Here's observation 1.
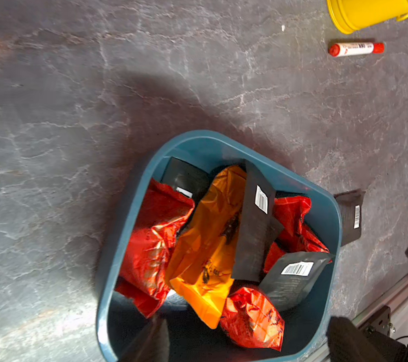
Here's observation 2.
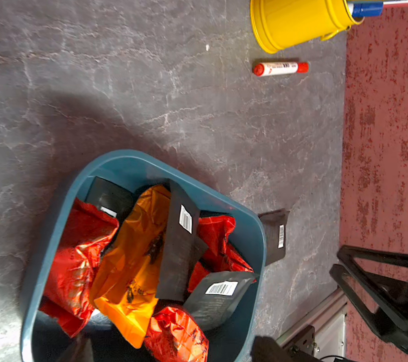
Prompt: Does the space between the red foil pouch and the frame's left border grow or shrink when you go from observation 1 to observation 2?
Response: Shrink.

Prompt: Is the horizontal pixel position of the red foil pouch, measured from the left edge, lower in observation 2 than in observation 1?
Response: Yes.

